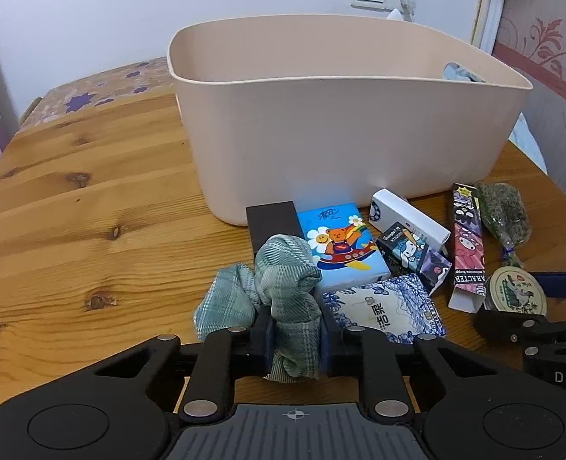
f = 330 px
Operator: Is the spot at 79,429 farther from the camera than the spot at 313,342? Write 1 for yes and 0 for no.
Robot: 0
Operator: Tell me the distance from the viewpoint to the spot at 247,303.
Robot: 140 mm
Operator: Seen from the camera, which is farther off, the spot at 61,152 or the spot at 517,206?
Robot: the spot at 61,152
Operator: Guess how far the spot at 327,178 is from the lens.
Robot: 210 mm
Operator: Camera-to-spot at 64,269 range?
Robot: 214 mm
